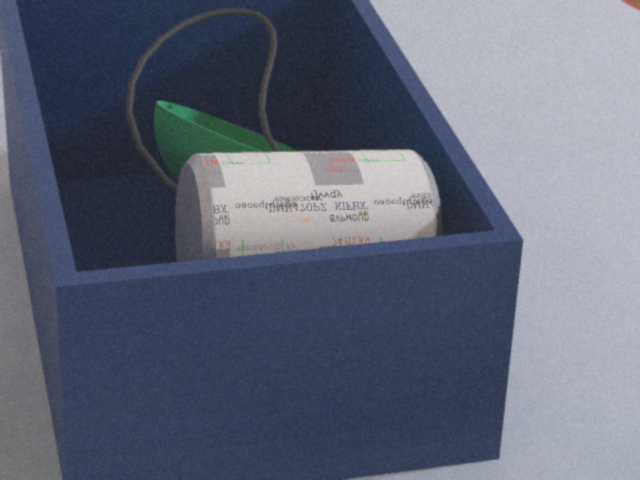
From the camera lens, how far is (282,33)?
99.3cm

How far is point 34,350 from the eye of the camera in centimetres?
87.0

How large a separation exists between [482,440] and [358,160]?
141 mm

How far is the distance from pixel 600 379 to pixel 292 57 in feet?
0.891

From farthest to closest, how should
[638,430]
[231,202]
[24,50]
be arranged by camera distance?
[24,50] → [638,430] → [231,202]

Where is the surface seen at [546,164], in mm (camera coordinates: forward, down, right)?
(1053, -46, 137)

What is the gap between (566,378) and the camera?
86.4 cm

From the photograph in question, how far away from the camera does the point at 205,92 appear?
3.283ft

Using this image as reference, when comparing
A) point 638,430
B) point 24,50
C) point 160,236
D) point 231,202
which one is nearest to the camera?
point 231,202

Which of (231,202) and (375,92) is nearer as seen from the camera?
(231,202)

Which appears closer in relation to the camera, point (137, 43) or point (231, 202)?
point (231, 202)

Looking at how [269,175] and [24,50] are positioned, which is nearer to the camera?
[269,175]

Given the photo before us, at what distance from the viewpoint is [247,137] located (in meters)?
0.959

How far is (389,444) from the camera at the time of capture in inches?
30.99

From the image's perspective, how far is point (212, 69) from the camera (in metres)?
0.994

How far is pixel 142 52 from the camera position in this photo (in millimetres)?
978

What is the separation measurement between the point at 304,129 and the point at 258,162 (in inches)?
10.11

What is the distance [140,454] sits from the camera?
0.756 meters

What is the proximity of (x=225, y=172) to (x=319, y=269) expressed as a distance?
0.070 metres

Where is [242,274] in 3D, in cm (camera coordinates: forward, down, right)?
(72.0, 1.4, -3.2)

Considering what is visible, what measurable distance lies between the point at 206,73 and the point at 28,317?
189 millimetres

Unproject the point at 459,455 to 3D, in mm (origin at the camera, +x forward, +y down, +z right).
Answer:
(801, 99, 64)

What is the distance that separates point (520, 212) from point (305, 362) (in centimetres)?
28.7
